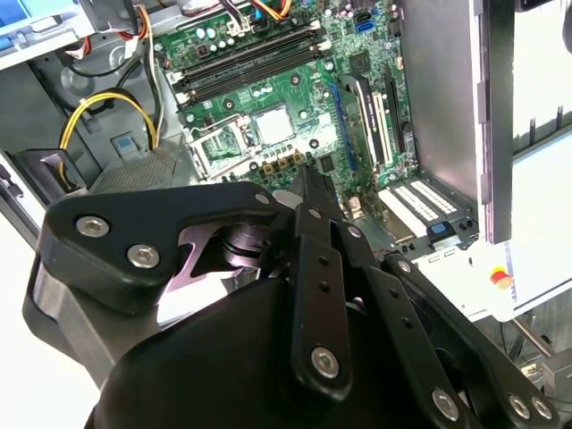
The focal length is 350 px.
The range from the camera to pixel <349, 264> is 107 millimetres.
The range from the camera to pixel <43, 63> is 331 millimetres.
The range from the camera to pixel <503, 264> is 545 millimetres.
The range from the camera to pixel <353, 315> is 92 millimetres.
